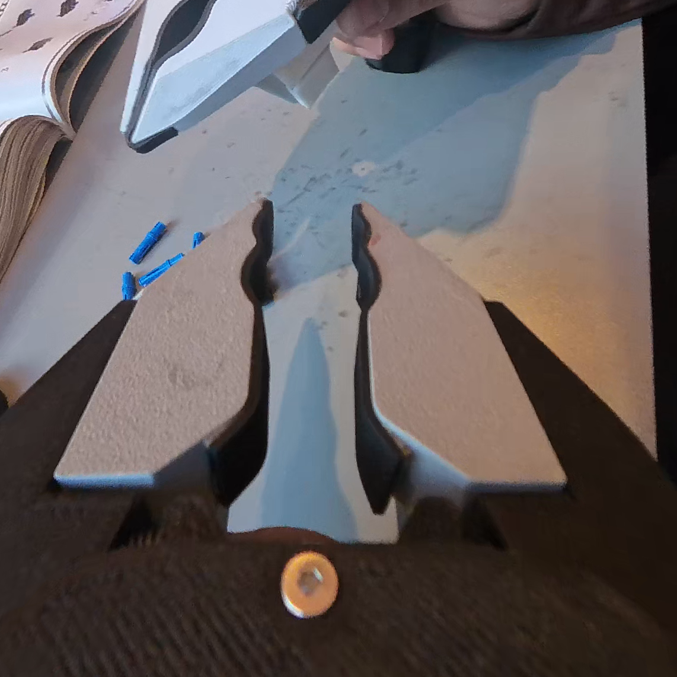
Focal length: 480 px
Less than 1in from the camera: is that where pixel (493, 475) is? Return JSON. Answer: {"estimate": false}
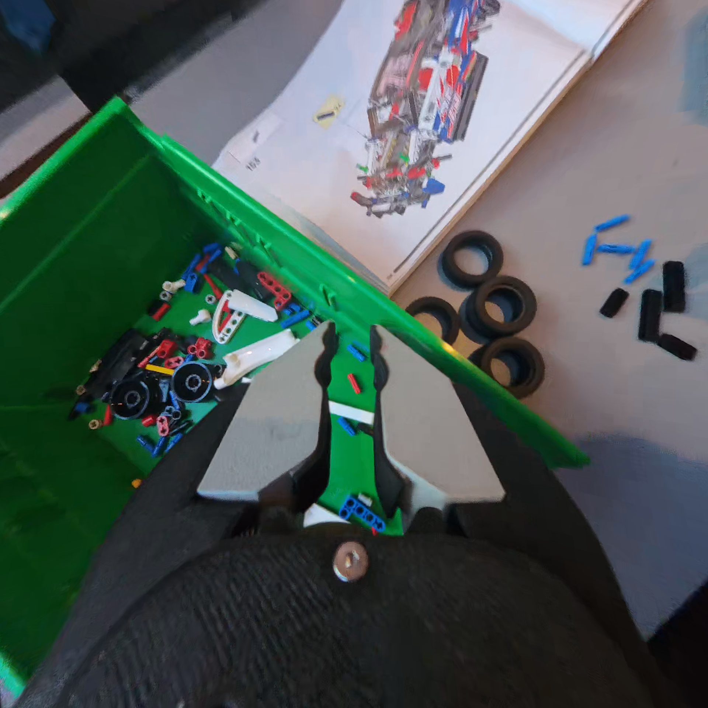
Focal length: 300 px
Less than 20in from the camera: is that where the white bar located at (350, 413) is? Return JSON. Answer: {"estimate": true}
